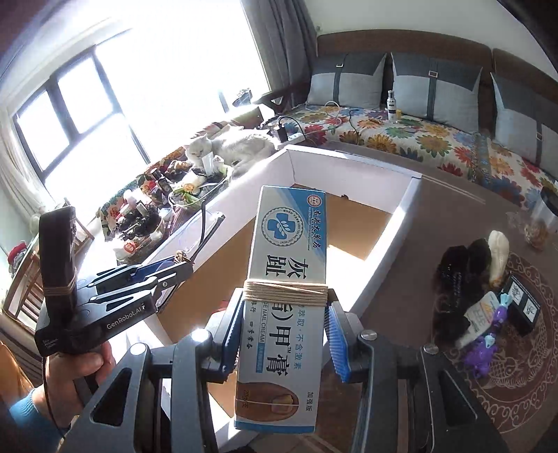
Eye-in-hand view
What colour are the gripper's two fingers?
Black
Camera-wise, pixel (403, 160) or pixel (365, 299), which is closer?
Pixel (365, 299).
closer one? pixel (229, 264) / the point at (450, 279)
The point at (450, 279).
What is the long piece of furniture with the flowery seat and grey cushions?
A sofa
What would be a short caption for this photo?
Robot gripper holding a box in a living room
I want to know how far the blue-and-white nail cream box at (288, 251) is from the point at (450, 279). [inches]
About 11 inches.
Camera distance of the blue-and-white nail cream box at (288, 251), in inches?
About 5 inches.
